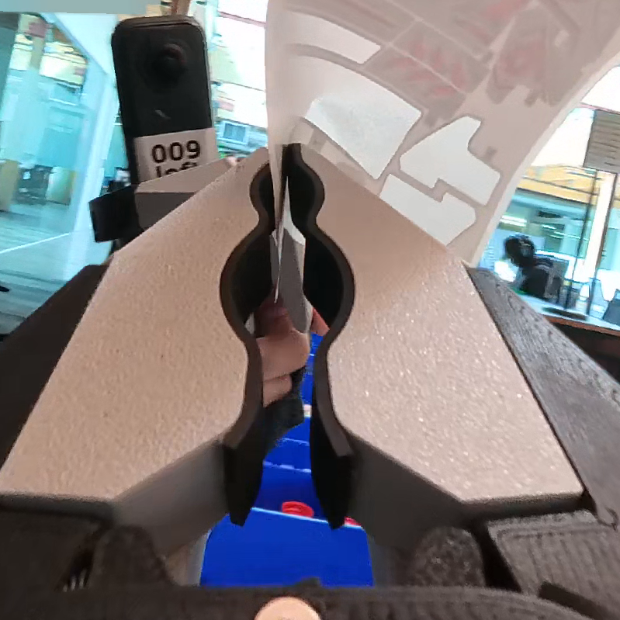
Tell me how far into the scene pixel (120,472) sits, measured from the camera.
approx. 69 millimetres
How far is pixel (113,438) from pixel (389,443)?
approx. 30 millimetres
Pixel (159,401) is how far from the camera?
approx. 76 millimetres
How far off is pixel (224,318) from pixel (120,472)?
approx. 25 millimetres
